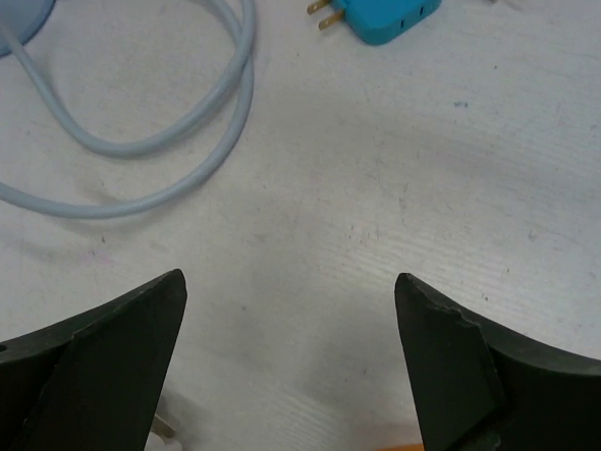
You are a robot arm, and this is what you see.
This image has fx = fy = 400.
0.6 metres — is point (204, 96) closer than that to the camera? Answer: Yep.
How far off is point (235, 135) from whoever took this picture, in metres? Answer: 0.23
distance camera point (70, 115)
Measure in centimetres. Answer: 26
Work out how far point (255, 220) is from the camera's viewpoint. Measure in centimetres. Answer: 22
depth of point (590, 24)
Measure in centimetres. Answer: 21
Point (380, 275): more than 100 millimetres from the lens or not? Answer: Yep.
